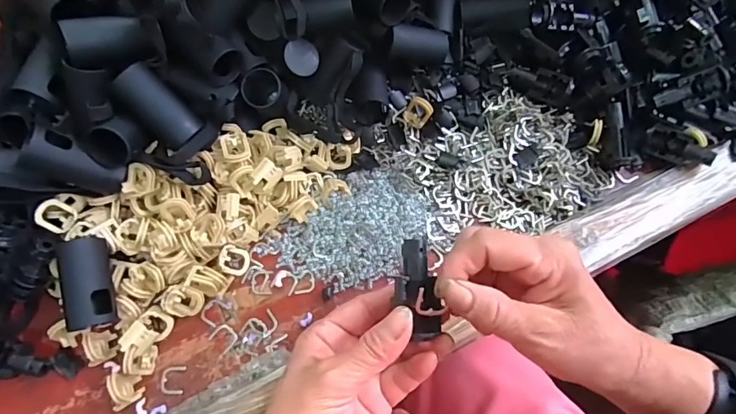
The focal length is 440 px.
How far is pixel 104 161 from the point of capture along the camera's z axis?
0.317 meters

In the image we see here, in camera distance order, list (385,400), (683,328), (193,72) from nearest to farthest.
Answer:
(385,400) < (193,72) < (683,328)

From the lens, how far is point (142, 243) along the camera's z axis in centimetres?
33.2

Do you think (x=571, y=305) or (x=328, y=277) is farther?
(x=328, y=277)

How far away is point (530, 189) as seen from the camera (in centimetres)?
37.7

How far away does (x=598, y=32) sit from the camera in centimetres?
38.9

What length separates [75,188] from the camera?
1.071 feet

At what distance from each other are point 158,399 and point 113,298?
3.16 inches

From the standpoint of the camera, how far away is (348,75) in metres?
0.364

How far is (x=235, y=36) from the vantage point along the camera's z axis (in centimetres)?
34.3

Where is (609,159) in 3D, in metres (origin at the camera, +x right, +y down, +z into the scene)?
(0.204, -0.040, 0.374)

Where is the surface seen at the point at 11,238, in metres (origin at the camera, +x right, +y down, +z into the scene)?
(-0.241, 0.021, 0.299)

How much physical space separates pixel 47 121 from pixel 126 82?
0.072 m

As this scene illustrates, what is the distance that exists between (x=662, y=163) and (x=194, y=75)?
0.395m

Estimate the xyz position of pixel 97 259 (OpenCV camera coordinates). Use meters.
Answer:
(-0.193, 0.038, 0.316)

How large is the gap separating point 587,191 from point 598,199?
1.0cm

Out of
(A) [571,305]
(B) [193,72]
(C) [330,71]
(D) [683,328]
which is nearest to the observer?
(A) [571,305]

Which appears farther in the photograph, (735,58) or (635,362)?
(735,58)

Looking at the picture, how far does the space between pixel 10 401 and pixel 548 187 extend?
44.3 cm

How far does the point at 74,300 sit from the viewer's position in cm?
29.9

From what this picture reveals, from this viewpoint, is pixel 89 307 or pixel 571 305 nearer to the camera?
pixel 571 305

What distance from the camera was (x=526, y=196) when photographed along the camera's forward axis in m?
0.376

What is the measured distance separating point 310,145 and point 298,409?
0.713 ft
